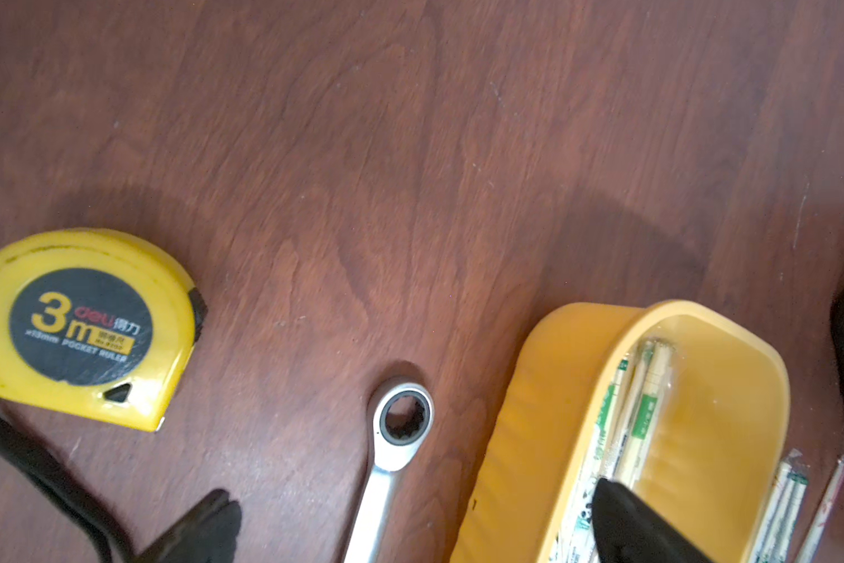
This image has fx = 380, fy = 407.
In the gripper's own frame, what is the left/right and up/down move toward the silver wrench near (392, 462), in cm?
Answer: The alignment correction needed for the silver wrench near (392, 462) in the gripper frame is 1.4 cm to the left and 6.5 cm down.
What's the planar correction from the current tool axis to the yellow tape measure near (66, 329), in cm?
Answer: It's 10.6 cm to the left and 2.5 cm up.
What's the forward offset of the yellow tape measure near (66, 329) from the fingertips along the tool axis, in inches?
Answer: About 1.2 in, forward only.
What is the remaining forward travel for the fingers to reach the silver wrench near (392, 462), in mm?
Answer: That'd be 60 mm.
